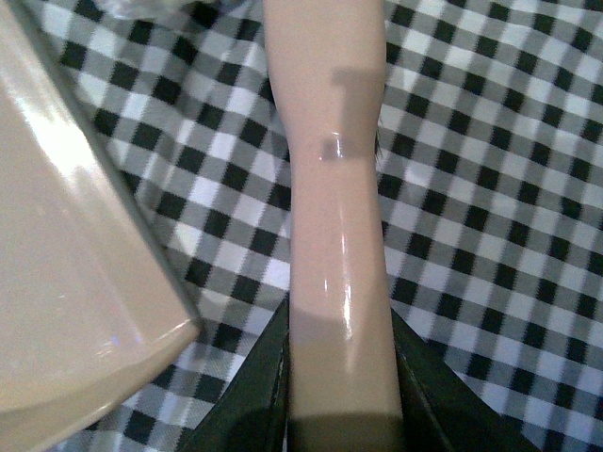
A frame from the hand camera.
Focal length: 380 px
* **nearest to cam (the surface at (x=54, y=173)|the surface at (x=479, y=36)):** the surface at (x=54, y=173)
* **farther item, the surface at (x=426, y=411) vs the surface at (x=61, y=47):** the surface at (x=61, y=47)
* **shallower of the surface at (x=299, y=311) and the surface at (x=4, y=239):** the surface at (x=299, y=311)
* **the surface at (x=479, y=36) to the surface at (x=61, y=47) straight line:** 0.184 m
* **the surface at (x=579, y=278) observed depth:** 0.171 m
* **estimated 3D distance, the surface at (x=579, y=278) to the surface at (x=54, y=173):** 0.226 m
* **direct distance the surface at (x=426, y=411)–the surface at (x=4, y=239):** 0.152 m
